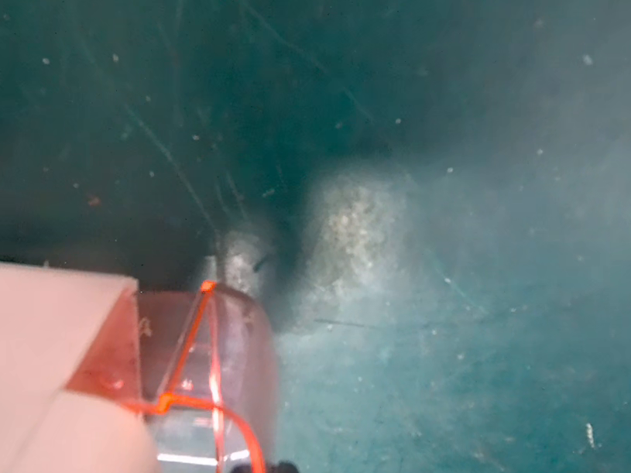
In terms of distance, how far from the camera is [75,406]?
0.075 metres

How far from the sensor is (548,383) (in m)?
0.130

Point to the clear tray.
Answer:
[212, 380]

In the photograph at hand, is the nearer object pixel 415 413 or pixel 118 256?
pixel 118 256

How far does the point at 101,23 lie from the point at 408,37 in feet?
0.170

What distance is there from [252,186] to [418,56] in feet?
0.120

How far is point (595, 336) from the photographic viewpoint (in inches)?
4.89

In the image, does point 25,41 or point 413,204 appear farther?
point 413,204

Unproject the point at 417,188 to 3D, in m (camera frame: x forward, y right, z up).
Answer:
(0.103, 0.019, 0.009)

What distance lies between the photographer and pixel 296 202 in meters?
0.102

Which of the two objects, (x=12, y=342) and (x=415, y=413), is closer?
(x=12, y=342)

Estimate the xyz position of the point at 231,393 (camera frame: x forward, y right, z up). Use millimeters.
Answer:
(107, -18, -30)

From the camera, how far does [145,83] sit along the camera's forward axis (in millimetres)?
88

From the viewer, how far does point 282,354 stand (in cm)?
12.0

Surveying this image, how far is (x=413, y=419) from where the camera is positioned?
0.438ft

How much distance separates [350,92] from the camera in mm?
93

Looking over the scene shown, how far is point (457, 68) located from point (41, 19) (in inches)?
2.83
